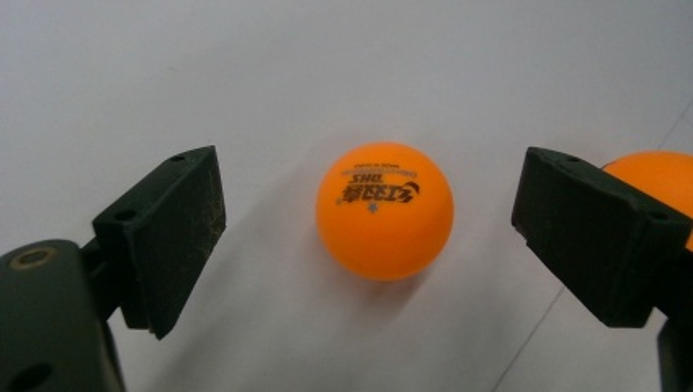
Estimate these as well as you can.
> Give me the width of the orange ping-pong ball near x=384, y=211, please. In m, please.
That'd be about 0.036 metres.
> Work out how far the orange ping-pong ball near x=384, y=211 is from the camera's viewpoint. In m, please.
About 0.085 metres from the camera.
